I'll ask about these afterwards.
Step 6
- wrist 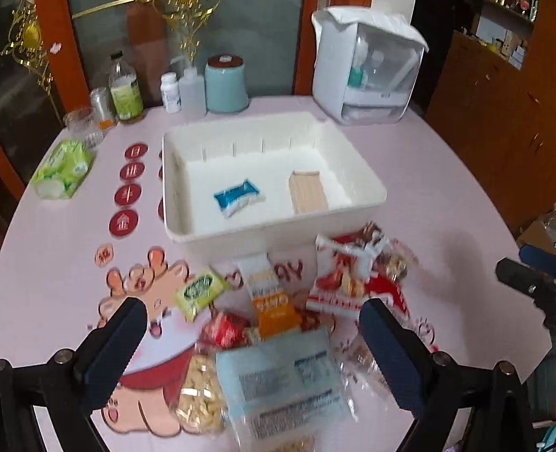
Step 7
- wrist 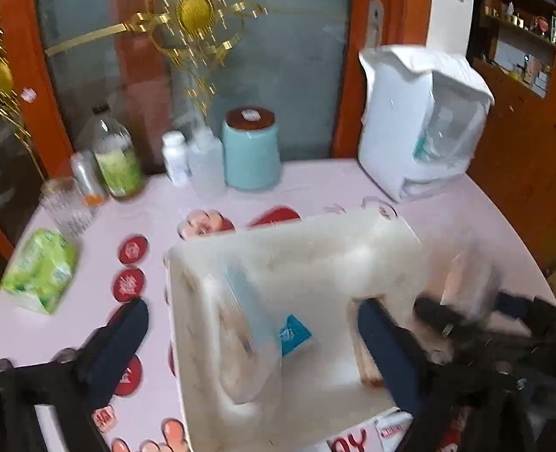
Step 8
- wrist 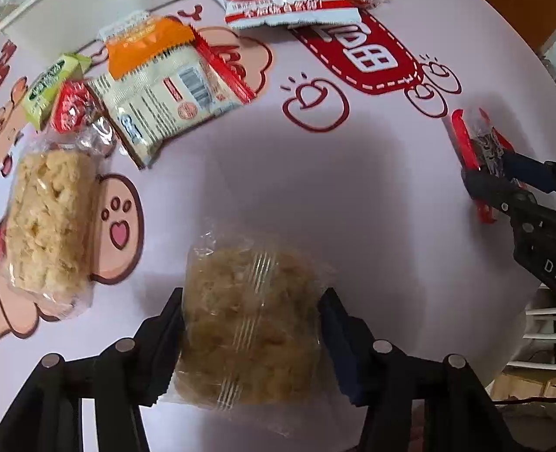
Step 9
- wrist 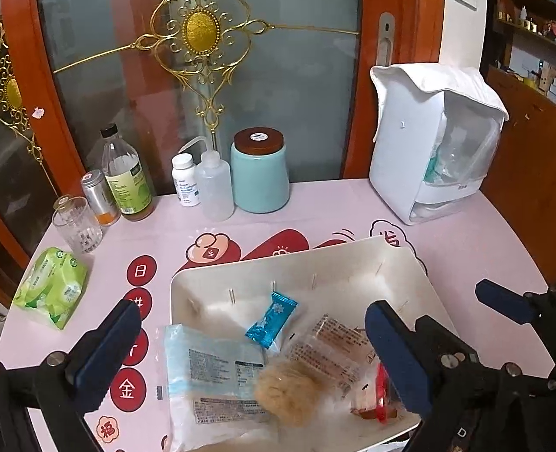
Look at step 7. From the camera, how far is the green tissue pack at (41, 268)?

Close to 29 cm.

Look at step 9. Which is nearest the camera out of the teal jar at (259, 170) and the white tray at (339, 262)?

The white tray sits closer.

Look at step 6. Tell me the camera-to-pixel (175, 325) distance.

Approximately 31 cm.

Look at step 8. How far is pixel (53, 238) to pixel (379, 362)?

The distance is about 15 cm.

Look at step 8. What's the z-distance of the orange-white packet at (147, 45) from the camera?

11 cm from the camera.

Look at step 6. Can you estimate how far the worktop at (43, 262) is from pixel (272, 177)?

About 45 cm, straight-line.

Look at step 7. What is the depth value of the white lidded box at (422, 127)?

The white lidded box at (422, 127) sits about 37 cm away.

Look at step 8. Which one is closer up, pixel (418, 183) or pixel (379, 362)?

Pixel (379, 362) is in front.

